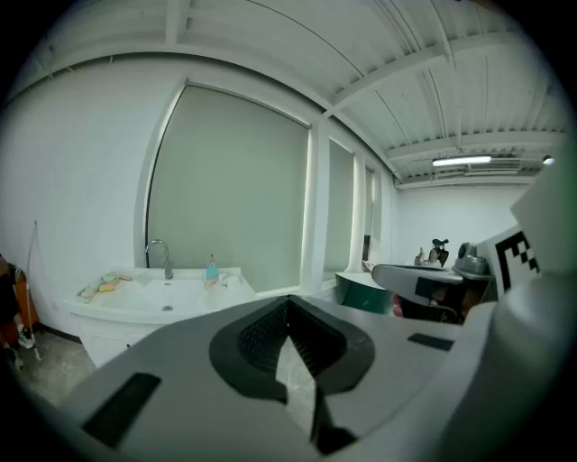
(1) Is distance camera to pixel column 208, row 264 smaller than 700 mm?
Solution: No
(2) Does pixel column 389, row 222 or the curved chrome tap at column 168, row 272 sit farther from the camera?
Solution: pixel column 389, row 222
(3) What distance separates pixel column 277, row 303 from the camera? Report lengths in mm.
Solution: Estimated at 96 mm.
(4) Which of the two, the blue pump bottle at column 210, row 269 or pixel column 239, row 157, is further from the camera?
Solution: Pixel column 239, row 157 is farther.
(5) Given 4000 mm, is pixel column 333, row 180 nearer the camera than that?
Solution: Yes
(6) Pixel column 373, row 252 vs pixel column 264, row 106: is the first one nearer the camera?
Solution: No
